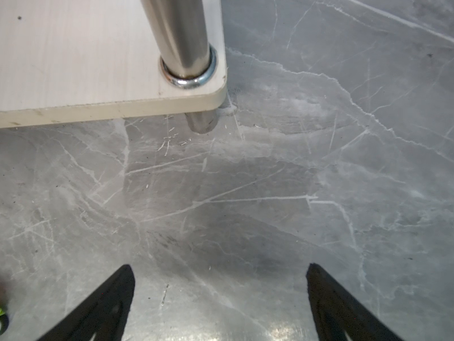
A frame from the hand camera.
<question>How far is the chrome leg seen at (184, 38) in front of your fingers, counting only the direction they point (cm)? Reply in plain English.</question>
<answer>The chrome leg seen at (184, 38) lies ahead of the gripper tips, along the gripper axis, by 3.1cm.</answer>
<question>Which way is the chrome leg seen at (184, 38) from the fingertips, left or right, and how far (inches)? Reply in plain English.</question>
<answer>The TCP must translate sideways to align with the chrome leg seen at (184, 38), by 0.5in left.</answer>
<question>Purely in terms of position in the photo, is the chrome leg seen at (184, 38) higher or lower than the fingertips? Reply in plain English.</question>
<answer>In the photo, the chrome leg seen at (184, 38) appears higher than the fingertips.</answer>
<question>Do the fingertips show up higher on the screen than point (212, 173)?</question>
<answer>No.</answer>
